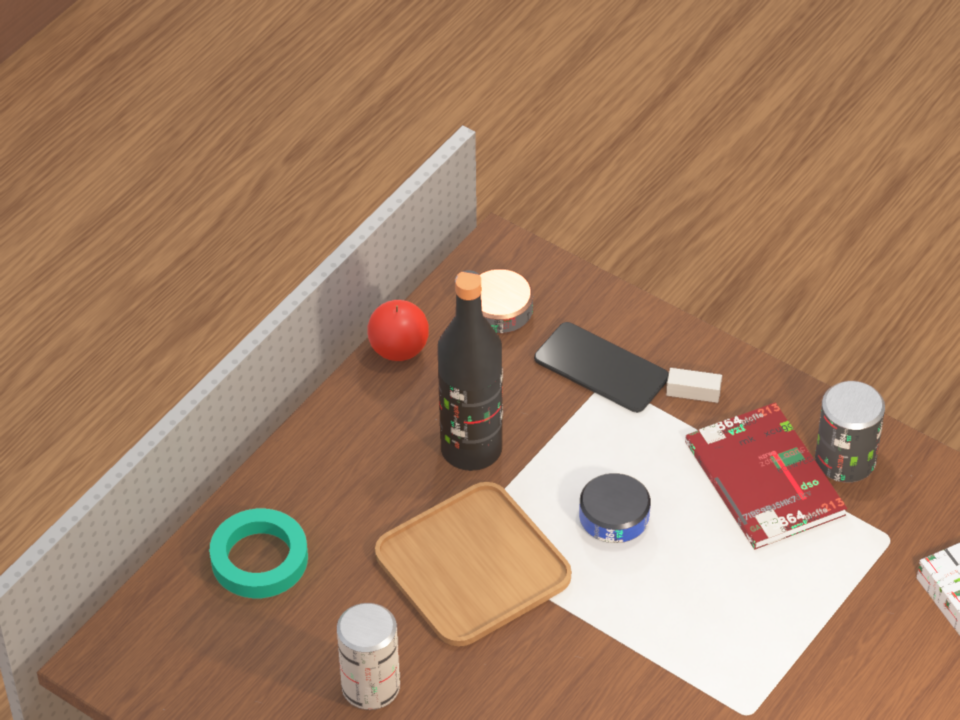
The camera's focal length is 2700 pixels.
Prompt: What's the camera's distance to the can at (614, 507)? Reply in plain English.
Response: 319 cm.

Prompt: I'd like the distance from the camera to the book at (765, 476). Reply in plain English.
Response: Depth: 325 cm.

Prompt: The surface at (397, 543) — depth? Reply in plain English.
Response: About 320 cm.

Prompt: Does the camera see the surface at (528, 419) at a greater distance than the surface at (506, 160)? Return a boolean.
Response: False

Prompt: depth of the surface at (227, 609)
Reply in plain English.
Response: 314 cm.

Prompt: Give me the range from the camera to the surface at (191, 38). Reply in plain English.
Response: About 473 cm.

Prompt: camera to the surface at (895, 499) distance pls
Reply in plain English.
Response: The camera is 324 cm from the surface at (895, 499).

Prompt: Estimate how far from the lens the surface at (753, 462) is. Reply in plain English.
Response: I'd estimate 326 cm.

